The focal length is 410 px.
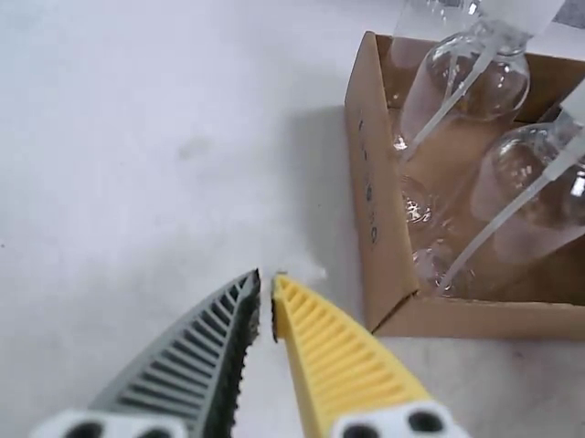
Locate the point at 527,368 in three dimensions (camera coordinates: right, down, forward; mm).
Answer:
(108, 68, 191)

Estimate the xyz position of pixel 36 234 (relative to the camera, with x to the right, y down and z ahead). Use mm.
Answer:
(-123, 7, 199)

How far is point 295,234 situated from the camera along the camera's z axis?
0.219 metres

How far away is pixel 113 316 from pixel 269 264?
0.242 ft

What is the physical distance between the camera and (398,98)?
264 millimetres

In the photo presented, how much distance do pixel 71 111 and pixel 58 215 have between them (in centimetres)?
7.9

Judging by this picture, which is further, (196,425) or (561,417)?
(561,417)

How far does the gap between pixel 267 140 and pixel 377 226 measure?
0.338 feet

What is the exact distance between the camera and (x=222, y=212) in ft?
0.728

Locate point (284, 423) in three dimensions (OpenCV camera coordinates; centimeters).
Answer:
(-0.3, 8.1, 16.4)

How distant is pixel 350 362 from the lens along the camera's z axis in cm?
9.6

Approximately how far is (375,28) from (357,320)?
0.270 m

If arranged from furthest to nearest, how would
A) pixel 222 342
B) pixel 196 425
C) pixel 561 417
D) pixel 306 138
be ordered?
pixel 306 138 → pixel 561 417 → pixel 222 342 → pixel 196 425

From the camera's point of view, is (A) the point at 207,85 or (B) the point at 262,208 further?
(A) the point at 207,85

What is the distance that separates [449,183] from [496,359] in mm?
103

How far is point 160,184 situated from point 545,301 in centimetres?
21.1

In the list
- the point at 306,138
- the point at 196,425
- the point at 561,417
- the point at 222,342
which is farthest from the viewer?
the point at 306,138

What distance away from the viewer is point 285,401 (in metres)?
0.169

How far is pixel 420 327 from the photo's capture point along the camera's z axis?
17.9 cm

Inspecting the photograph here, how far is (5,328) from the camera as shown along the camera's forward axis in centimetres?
17.1

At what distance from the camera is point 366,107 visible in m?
0.229

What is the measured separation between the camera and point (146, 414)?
78 millimetres

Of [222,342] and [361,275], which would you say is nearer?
[222,342]
